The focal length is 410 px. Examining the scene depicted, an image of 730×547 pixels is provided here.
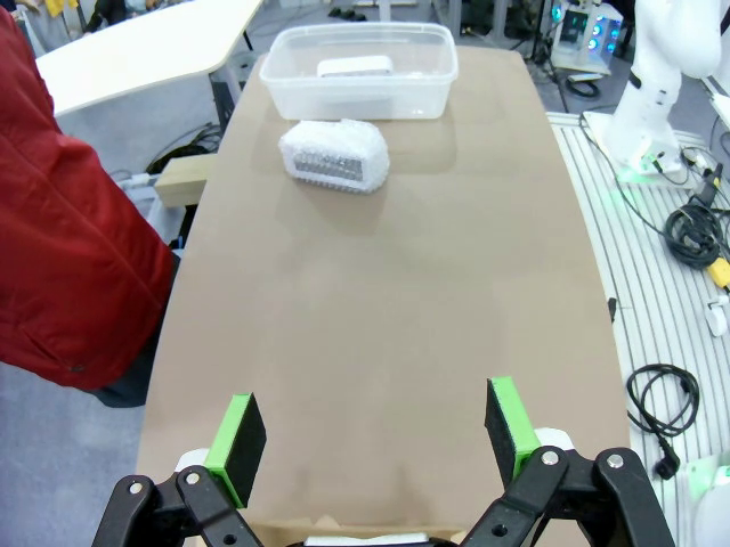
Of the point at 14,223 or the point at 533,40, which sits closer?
the point at 14,223

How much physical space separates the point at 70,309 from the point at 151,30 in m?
1.052

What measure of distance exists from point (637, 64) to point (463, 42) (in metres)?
1.920

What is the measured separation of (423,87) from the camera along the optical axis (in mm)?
607

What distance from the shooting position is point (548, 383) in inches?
17.80

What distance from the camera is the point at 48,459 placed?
4.225 feet

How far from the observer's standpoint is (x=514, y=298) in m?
0.510

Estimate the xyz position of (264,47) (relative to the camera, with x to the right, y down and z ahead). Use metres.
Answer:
(-0.719, -1.609, 2.493)

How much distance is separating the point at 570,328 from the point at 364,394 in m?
0.272

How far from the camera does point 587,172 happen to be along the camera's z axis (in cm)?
79.0

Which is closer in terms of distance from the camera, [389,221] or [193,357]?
[193,357]

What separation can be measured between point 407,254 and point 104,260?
458mm

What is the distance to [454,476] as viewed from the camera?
40.7cm

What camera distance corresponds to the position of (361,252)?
1.818 feet

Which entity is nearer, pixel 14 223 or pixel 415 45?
pixel 14 223

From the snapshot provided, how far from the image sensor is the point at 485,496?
0.394 metres

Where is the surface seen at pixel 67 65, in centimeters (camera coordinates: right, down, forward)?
(-105.4, -75.4, 103.7)

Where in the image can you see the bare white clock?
[355,67]
